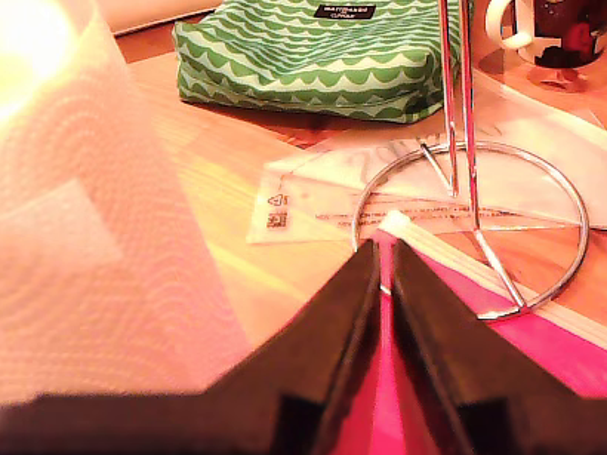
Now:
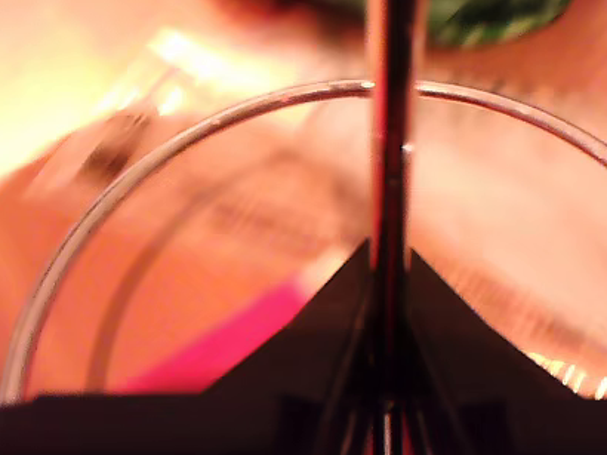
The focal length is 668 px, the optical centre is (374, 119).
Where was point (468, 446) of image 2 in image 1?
on the gripper
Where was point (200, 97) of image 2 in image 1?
[298, 174]
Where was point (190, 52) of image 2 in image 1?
[283, 158]
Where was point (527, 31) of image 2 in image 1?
[439, 107]
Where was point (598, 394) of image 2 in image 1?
[512, 225]
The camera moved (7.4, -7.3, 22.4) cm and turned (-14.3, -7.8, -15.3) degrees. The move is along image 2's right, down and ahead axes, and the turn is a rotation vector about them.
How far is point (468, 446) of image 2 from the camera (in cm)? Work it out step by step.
Same point in image 1: it moves with the camera, so can't triangulate
Depth ≈ 6.9 cm
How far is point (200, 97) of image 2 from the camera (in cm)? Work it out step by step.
Same point in image 1: (298, 174)
Lens distortion: small
Without the rotation = (298, 174) rotated by (14.3, 7.8, 15.3) degrees = (399, -2)
Disparity in x = 399 − 200 = 199 px
Pixels from centre = 399 − 374 = 25 px
Depth = (focal length × move right − pixels from centre × move ahead) ÷ disparity = (668 × 7.4 − 25 × 22.4) ÷ 199 = (4943.2 − 560) ÷ 199 = 4383.2 ÷ 199 = 22.0 cm
